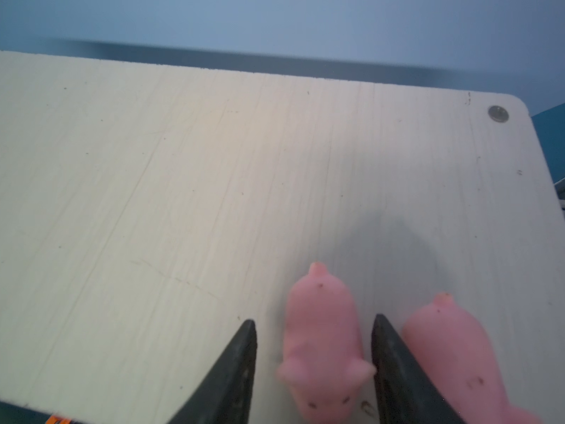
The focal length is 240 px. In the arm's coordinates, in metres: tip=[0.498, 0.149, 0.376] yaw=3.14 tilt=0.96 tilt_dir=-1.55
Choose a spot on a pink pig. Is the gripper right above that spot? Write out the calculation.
Pink pig: pixel (323, 370)
Where the gripper would land: (305, 329)
Offset right in the image: about 0.007 m
Offset up in the image: about -0.011 m
Image right, in the arm's axes = (cos(yaw), sin(yaw)) = (cos(3.14), sin(3.14)) = (-1.000, 0.002)
Image up, in the arm's axes = (-sin(yaw), cos(yaw)) = (-0.002, -1.000)
Move = offset right * image right + offset up * image up = 0.007 * (-1.000, 0.002) + (-0.011) * (-0.002, -1.000) = (-0.007, 0.011) m
Goal = tip + move = (0.498, 0.149) + (-0.007, 0.011) = (0.491, 0.160) m
Length of the move = sqrt((-0.007)^2 + 0.011^2) = 0.013 m
Lined up (within 0.02 m)? 0.013 < 0.02, so yes
